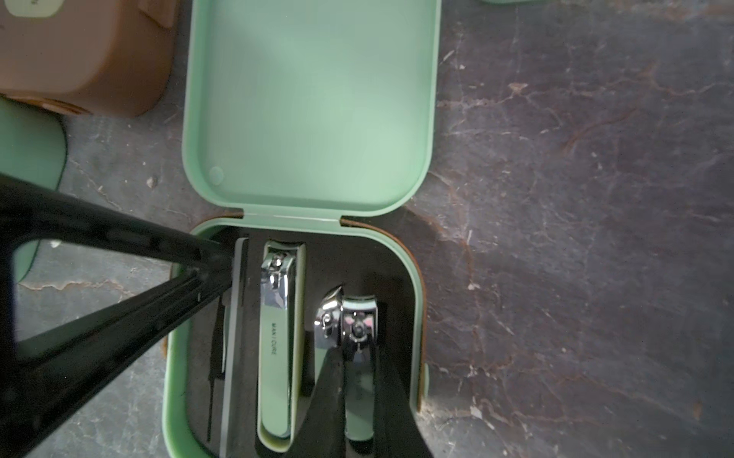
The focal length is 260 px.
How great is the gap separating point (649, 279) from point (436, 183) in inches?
3.44

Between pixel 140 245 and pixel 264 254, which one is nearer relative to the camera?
pixel 140 245

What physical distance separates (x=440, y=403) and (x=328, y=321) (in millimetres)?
60

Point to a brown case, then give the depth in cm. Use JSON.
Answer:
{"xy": [78, 50], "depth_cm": 11.7}

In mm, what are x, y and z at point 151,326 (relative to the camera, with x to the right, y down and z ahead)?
(-70, 33, 86)

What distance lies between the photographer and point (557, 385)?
0.336 ft

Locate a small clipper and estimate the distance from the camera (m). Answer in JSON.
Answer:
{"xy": [359, 321], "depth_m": 0.096}

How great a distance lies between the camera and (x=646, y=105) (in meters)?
0.101

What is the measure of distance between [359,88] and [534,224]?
0.092 m

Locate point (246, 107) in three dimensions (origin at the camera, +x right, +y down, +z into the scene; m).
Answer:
(-0.054, -0.051, 0.122)

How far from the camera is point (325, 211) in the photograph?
10.7 centimetres

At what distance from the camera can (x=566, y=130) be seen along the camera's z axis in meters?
0.106

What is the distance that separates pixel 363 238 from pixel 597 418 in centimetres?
11.2

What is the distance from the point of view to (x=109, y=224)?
71mm

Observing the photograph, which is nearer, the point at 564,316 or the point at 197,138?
the point at 564,316

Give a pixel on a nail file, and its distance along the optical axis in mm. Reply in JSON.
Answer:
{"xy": [234, 336], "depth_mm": 107}

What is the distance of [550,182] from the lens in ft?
0.348

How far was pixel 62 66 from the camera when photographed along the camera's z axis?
0.118 m

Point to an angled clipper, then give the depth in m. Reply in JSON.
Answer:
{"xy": [329, 314], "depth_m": 0.099}

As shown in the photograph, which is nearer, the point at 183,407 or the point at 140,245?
the point at 140,245

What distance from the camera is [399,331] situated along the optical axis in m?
0.105

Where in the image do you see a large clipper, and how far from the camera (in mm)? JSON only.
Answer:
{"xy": [277, 336], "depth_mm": 106}
